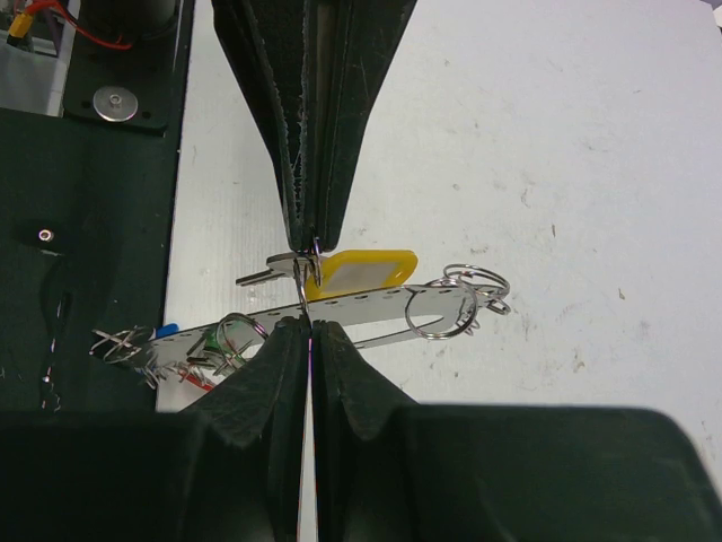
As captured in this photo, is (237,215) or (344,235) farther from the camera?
(344,235)

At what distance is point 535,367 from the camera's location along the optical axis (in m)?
0.425

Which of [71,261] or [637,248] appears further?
[637,248]

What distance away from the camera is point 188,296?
0.323 metres

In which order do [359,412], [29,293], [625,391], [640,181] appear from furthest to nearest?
[640,181], [625,391], [29,293], [359,412]

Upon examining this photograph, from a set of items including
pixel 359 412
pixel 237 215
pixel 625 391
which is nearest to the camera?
pixel 359 412

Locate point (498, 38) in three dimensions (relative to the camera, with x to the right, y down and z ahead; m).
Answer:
(0.145, -0.247, 0.531)

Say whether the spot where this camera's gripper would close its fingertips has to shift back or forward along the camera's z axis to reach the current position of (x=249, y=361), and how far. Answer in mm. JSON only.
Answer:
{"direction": "back", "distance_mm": 43}

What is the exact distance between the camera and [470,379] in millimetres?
395

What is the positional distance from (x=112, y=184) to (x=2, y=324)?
0.366ft

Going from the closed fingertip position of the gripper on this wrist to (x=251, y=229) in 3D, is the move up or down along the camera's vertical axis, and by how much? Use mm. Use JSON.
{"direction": "up", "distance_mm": 48}

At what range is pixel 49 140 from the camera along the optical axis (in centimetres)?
30.9

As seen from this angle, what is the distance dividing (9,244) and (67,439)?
321mm

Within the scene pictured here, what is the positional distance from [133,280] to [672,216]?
555mm

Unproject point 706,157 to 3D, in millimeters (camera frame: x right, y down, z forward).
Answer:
(416, -137, 622)

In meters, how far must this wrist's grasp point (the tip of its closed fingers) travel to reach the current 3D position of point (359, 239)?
0.246

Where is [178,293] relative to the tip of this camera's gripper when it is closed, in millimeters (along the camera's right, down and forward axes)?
(-107, -3, 173)

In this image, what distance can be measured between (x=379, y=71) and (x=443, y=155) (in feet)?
1.156

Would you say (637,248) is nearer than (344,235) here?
No

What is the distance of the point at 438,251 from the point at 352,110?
12.24 inches

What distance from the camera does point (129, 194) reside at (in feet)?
1.058

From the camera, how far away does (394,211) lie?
41.2cm

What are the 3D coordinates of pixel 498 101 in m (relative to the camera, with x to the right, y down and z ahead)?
(0.136, -0.171, 0.503)

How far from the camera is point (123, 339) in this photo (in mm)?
293

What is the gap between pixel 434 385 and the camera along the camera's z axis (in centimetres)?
38.1

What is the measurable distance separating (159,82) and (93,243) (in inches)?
5.23

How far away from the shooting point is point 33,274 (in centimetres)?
28.4
